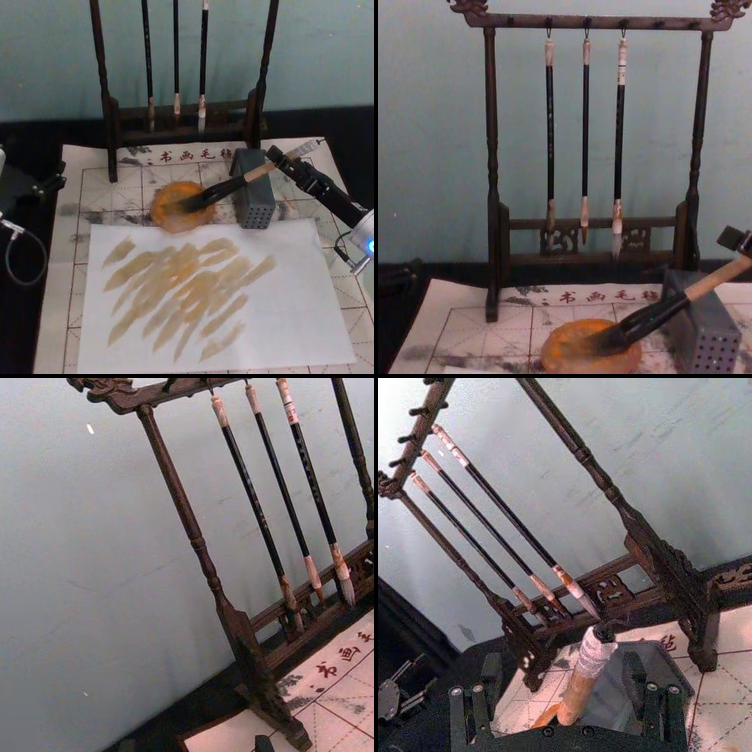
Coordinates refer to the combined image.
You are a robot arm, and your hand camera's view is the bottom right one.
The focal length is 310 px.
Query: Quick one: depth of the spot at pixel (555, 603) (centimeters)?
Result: The camera is 36.9 centimeters from the spot at pixel (555, 603).
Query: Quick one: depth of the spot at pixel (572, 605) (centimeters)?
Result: The camera is 55.1 centimeters from the spot at pixel (572, 605).
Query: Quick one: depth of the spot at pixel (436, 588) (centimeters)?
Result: The camera is 81.6 centimeters from the spot at pixel (436, 588).
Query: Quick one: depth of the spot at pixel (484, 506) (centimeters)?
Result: The camera is 51.3 centimeters from the spot at pixel (484, 506).
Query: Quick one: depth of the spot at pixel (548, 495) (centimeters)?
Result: The camera is 44.1 centimeters from the spot at pixel (548, 495).
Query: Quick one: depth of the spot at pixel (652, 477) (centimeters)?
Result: The camera is 35.5 centimeters from the spot at pixel (652, 477).
